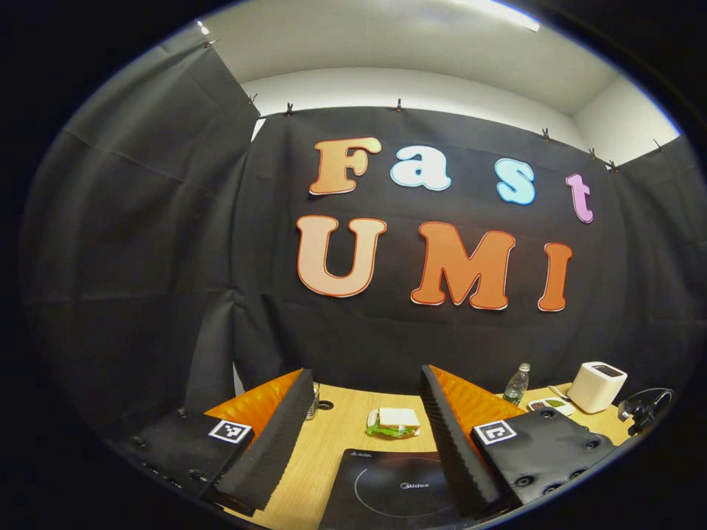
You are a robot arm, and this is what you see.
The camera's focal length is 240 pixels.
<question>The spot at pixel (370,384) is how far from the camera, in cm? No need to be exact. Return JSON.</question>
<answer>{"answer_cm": 77}</answer>
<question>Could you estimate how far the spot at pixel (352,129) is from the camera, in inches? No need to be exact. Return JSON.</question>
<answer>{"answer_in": 33}</answer>
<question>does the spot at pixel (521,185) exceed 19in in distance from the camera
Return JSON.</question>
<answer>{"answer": true}</answer>
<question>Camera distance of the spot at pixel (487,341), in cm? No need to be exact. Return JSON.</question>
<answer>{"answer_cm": 67}</answer>
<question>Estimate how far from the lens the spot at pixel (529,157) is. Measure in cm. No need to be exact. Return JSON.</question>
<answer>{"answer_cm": 67}</answer>
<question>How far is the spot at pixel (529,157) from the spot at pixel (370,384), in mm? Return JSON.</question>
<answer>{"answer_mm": 1216}</answer>
